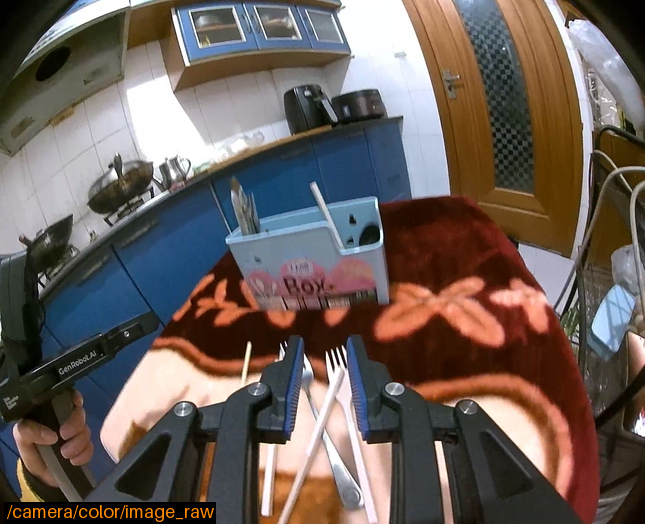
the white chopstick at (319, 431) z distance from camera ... 7 inches
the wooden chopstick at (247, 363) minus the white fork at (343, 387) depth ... 2 inches
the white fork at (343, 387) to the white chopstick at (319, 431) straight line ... 2 inches
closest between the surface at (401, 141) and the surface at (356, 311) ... the surface at (356, 311)
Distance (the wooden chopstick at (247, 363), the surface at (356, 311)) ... 6 inches
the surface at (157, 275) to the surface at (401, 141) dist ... 60 inches
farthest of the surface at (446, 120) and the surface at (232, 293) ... the surface at (446, 120)
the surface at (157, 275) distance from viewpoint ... 26 inches
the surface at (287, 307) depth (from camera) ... 13 inches
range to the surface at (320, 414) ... 7 inches
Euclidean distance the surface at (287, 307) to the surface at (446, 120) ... 56 inches
